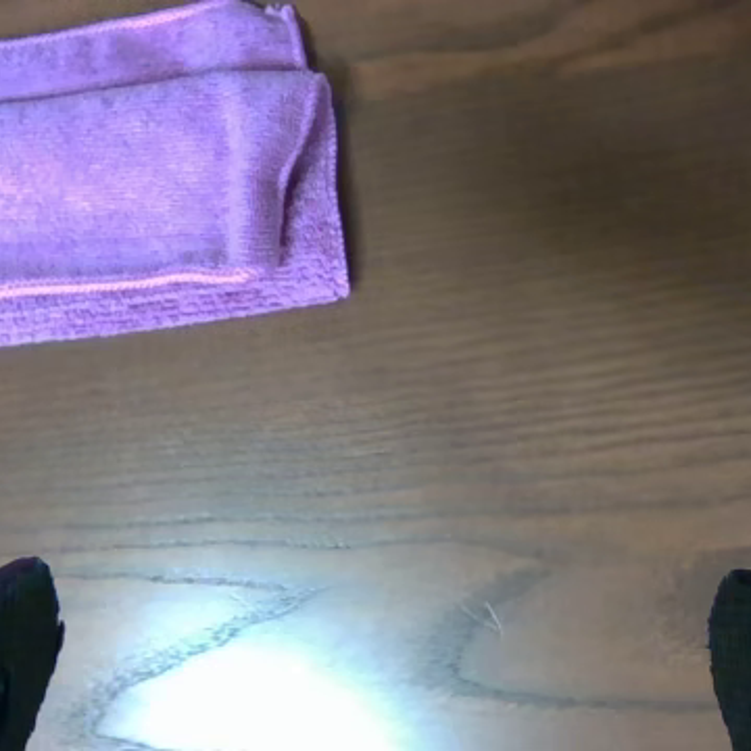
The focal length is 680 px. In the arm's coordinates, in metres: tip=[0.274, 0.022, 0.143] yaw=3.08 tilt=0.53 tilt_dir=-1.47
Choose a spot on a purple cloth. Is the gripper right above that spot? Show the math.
Purple cloth: at (57, 186)
Where the gripper would land: (418, 506)
Gap right in the picture ≈ -0.134 m
Gap up in the picture ≈ 0.117 m
Picture right, in the arm's axes = (cos(yaw), sin(yaw)) = (cos(3.08), sin(3.08)) = (-0.998, 0.062)
Picture up, in the arm's axes = (-sin(yaw), cos(yaw)) = (-0.062, -0.998)
Move = gap right × picture right + gap up × picture up = -0.134 × (-0.998, 0.062) + 0.117 × (-0.062, -0.998) = (0.126, -0.125) m
New position = tip + move = (0.274, 0.022) + (0.126, -0.125) = (0.400, -0.103) m
Distance to move = √(0.126² + (-0.125)²) = 0.177 m
Lined up (within 0.02 m)? 0.177 ≥ 0.02, so no
